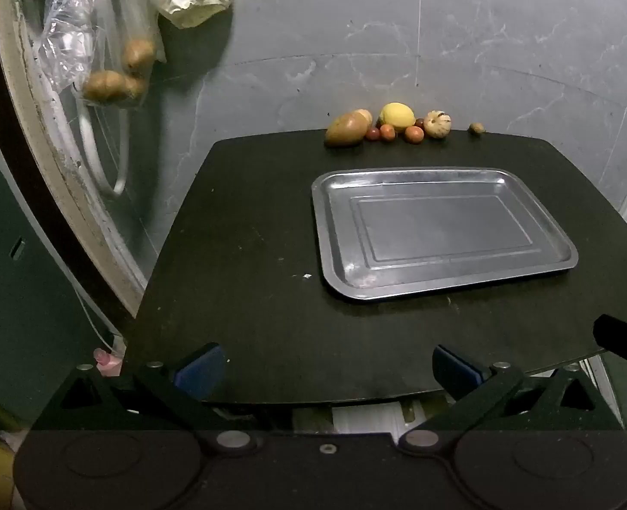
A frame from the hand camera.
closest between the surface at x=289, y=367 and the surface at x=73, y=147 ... The surface at x=289, y=367.
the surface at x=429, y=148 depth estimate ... 48.3 cm.
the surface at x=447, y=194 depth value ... 38.7 cm.
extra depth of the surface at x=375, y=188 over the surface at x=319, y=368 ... 16.3 cm.
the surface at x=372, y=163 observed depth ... 45.1 cm.
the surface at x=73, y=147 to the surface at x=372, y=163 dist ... 53.8 cm.
